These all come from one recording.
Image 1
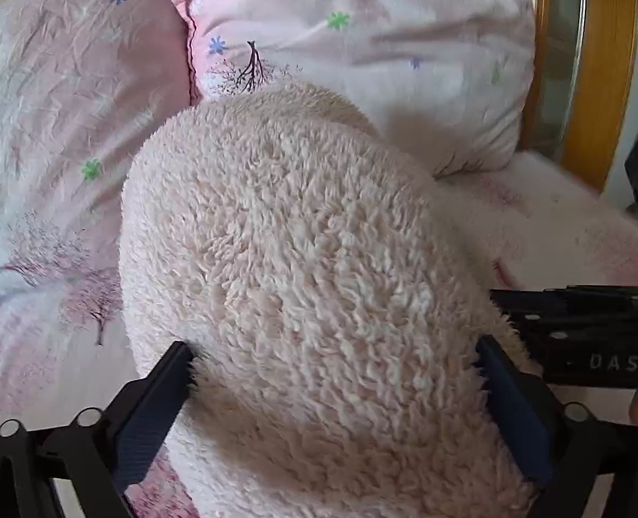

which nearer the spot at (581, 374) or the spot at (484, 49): The spot at (581, 374)
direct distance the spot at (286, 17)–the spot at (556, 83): 150.4 centimetres
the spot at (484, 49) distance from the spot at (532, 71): 15.5 centimetres
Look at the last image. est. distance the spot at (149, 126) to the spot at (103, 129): 5.3 centimetres
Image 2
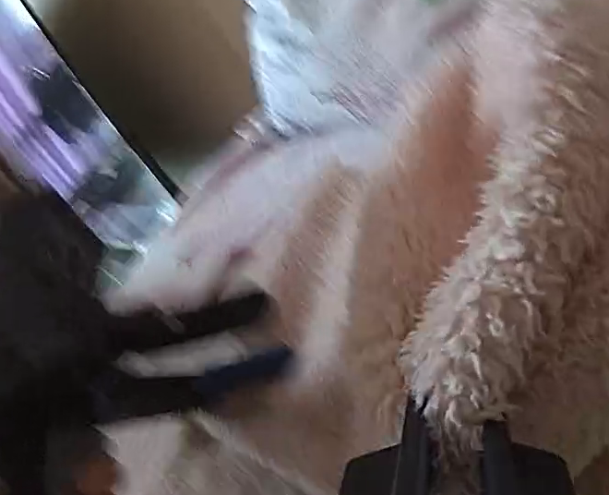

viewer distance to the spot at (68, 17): 92.1 centimetres
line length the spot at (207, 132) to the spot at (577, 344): 88.3 centimetres
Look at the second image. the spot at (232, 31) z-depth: 74.6 centimetres
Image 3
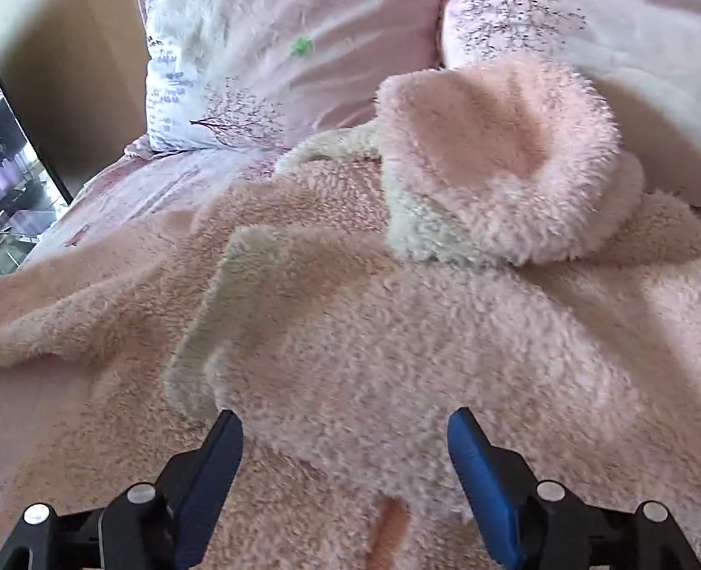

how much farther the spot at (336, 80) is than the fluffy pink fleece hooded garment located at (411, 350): 14.7 centimetres
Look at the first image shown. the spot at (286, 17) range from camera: 27.2 centimetres
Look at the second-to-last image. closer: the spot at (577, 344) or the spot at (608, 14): The spot at (577, 344)
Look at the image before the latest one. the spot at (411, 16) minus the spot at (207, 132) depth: -58.0 centimetres
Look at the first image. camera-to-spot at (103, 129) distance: 28.0 centimetres
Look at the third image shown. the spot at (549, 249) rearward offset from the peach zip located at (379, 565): 5.1 centimetres
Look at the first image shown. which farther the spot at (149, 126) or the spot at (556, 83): The spot at (556, 83)
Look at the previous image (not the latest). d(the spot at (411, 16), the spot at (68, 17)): 80.6 centimetres
